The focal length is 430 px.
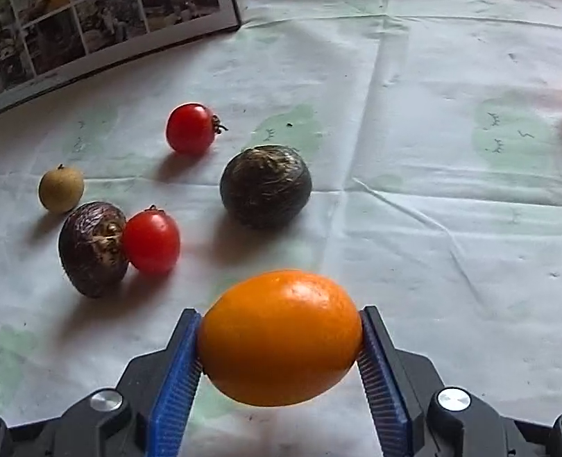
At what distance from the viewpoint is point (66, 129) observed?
0.30 m

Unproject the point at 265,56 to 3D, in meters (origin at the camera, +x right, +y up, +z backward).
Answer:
(-0.011, 0.124, -0.291)

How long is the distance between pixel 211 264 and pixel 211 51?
21.2cm

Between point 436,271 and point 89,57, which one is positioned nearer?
point 436,271

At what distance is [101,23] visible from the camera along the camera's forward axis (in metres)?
0.33

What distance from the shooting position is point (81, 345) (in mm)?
165

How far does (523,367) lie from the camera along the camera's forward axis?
0.394ft

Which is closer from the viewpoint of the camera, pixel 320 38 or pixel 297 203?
pixel 297 203

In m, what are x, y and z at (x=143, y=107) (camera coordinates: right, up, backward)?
(-0.098, 0.085, -0.284)

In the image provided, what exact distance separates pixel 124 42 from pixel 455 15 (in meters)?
0.29

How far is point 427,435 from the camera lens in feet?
0.23

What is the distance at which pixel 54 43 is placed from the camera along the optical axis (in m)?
0.34

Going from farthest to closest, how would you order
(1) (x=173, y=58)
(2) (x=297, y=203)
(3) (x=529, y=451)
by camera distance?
1. (1) (x=173, y=58)
2. (2) (x=297, y=203)
3. (3) (x=529, y=451)

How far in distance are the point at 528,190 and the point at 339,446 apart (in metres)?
0.13

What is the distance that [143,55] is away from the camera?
352 mm

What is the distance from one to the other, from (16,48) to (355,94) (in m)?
0.34

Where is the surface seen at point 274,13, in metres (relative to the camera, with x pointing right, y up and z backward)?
(-0.006, 0.189, -0.342)

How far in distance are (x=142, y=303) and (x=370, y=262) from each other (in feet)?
0.32

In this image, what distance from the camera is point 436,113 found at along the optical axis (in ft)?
0.69

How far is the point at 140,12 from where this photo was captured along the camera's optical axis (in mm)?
331

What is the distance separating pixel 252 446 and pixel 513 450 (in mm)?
87

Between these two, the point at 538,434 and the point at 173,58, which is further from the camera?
the point at 173,58

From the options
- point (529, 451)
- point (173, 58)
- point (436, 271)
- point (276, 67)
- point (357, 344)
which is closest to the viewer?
point (529, 451)
